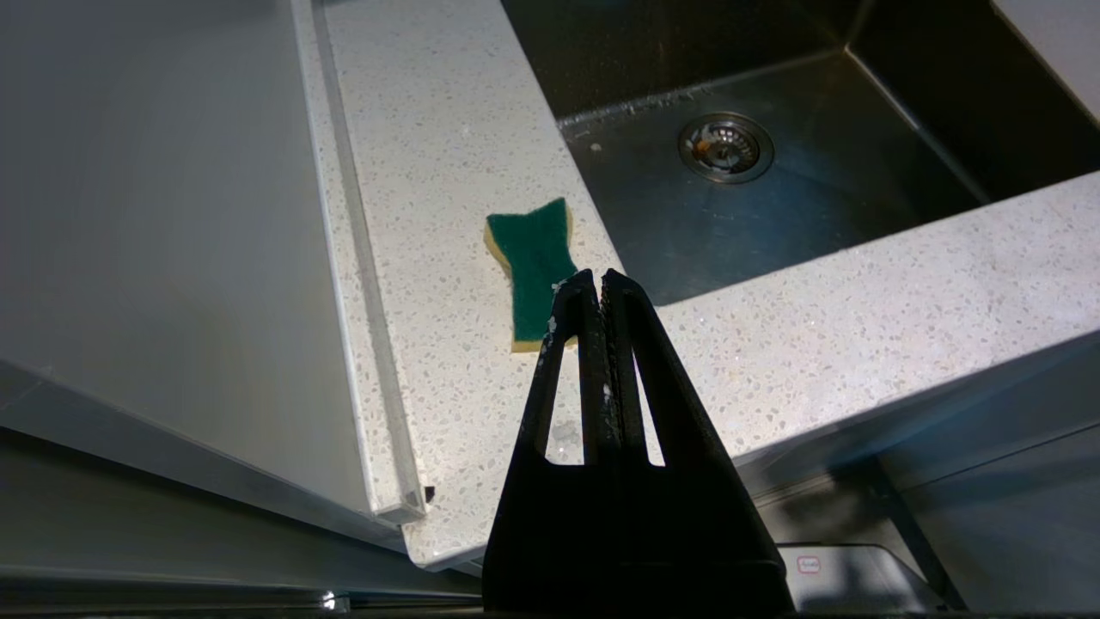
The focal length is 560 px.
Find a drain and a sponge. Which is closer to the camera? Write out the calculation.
Drain: pixel (727, 151), depth ≈ 55.5 cm
Sponge: pixel (525, 237), depth ≈ 35.7 cm
Compare the depths: 35.7 < 55.5
Closer to the camera: sponge
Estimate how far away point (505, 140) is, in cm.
42.0
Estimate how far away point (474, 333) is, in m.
0.347
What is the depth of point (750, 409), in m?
0.317
